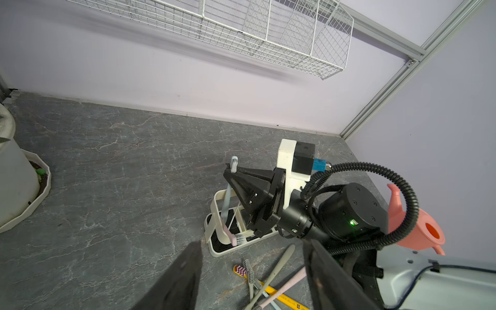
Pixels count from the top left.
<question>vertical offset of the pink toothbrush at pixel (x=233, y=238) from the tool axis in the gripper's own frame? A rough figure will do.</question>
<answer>15 cm down</answer>
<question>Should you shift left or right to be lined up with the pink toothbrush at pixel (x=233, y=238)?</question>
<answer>left</answer>
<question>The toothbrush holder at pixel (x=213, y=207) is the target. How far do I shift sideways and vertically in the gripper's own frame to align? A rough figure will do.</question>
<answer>6 cm to the left, then 13 cm down</answer>
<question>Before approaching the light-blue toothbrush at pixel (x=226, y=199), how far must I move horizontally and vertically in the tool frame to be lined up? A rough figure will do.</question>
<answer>4 cm to the left, then 12 cm down</answer>
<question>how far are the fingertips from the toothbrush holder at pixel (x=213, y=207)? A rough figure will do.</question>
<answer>23 cm</answer>
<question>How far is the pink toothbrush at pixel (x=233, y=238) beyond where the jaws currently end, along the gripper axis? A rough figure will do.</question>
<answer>13 cm</answer>
